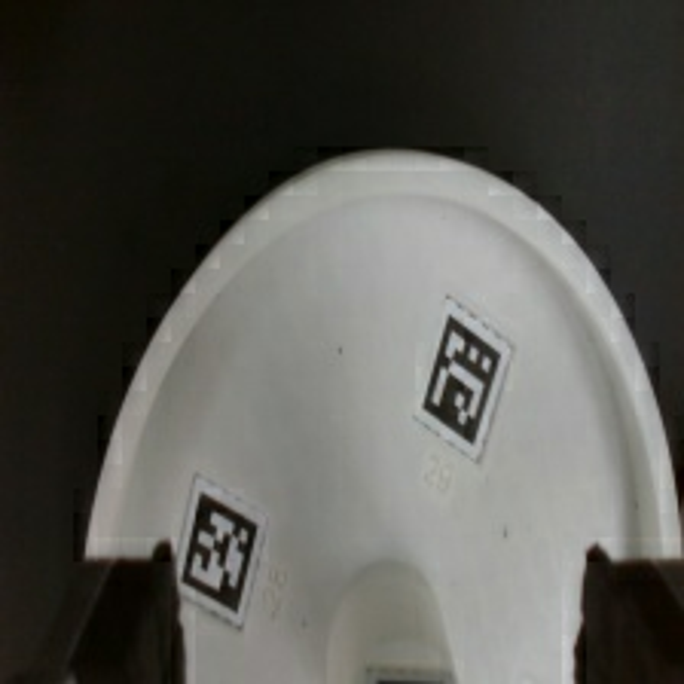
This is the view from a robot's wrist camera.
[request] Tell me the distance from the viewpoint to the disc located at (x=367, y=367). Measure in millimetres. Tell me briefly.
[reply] Roughly 159 millimetres from the viewpoint.
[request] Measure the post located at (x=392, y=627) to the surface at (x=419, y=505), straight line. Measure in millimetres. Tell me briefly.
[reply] Approximately 25 millimetres.
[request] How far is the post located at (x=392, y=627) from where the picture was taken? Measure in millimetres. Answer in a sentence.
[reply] The camera is 159 millimetres from the post located at (x=392, y=627).
